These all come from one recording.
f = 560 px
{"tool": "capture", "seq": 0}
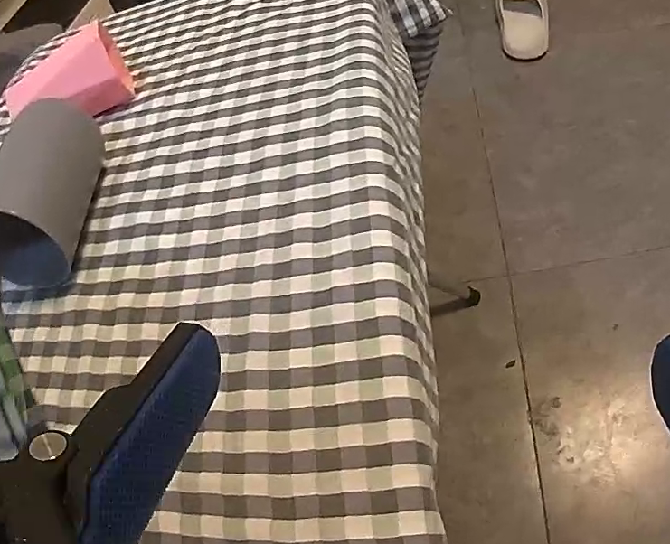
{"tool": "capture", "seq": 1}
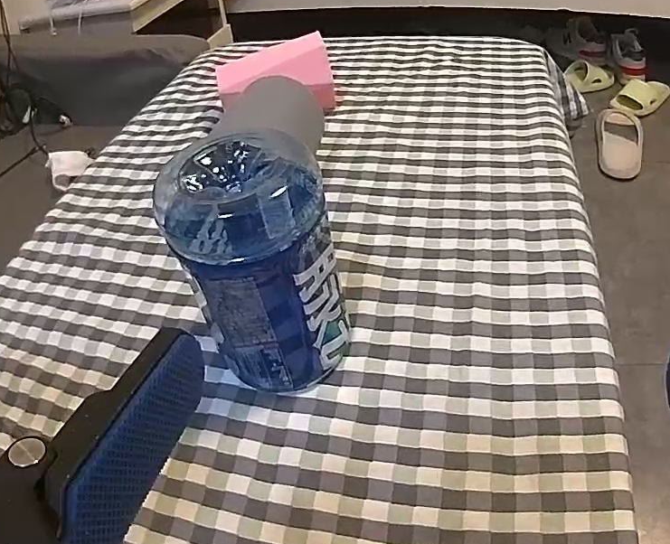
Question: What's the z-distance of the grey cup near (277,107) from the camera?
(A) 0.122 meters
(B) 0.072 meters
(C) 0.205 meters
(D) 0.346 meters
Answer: (D)

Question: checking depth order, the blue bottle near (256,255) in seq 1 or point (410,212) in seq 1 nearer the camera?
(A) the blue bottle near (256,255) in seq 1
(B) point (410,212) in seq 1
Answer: (A)

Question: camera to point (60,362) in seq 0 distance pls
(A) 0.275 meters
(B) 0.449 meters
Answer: (A)

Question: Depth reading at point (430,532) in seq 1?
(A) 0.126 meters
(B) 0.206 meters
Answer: (B)

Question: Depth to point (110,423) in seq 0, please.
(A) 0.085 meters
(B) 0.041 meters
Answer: (A)

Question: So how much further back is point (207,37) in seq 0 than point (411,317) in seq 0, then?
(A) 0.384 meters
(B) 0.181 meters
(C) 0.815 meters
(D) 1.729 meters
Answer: (B)

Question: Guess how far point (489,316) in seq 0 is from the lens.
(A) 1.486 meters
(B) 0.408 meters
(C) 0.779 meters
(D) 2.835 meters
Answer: (C)

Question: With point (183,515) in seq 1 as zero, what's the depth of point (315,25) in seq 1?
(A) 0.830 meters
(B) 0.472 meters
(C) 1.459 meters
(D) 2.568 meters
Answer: (C)

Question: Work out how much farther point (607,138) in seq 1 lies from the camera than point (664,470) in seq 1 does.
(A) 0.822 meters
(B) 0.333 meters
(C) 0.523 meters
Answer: (C)

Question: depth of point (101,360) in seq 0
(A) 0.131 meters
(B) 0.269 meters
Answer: (B)

